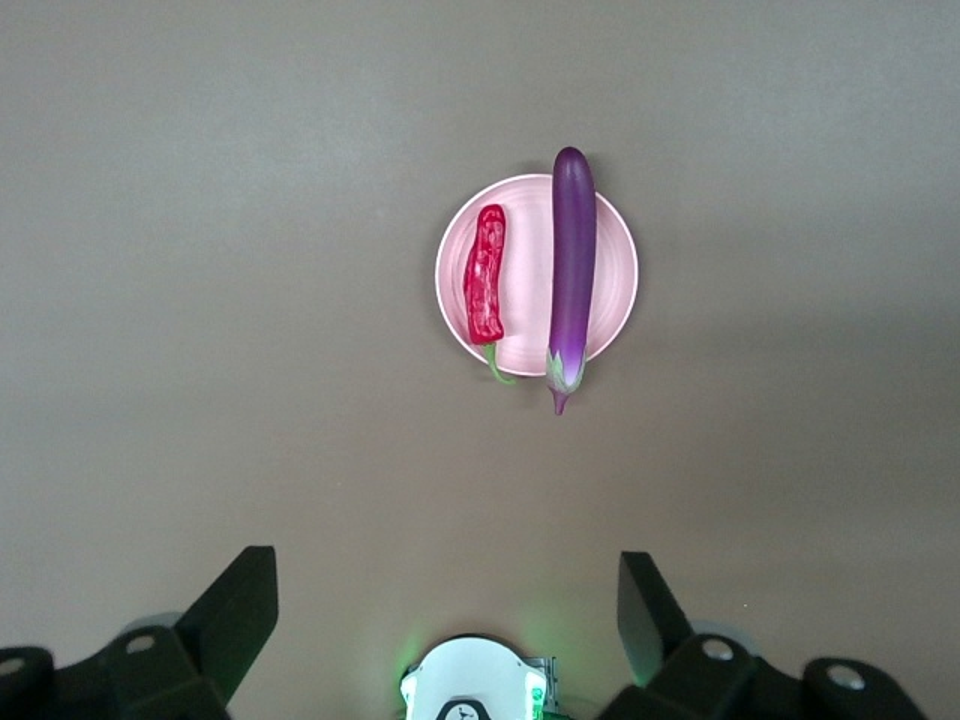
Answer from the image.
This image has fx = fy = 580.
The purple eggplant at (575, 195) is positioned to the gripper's right.
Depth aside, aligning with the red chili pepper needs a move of 1 cm right and 11 cm up.
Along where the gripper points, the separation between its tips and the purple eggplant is 36 cm.
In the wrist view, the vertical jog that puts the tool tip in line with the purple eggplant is 18 cm up.
